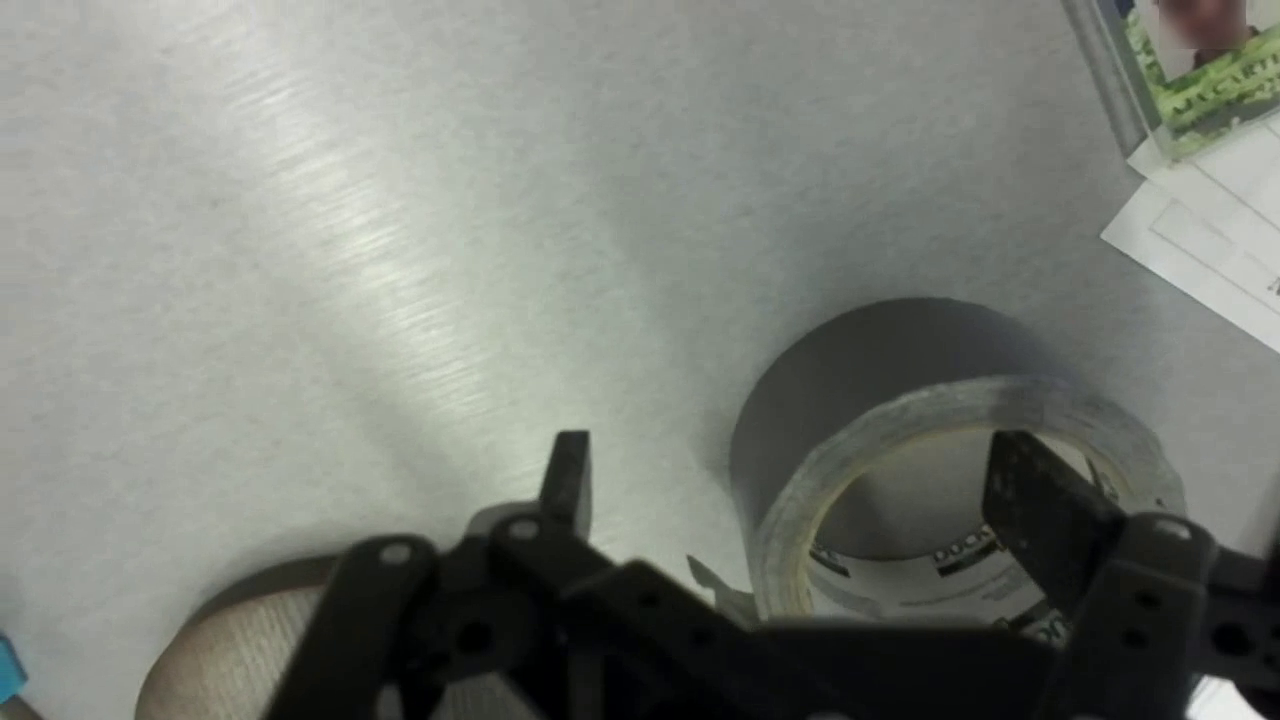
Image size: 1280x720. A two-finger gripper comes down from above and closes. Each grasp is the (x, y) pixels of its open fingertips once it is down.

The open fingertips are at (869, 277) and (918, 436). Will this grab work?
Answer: Yes

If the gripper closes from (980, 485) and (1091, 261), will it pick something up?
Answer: Yes

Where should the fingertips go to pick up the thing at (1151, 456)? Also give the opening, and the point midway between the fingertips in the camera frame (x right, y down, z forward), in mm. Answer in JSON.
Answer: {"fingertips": [[806, 286], [902, 457]], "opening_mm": 60, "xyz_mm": [57, 4, 195]}

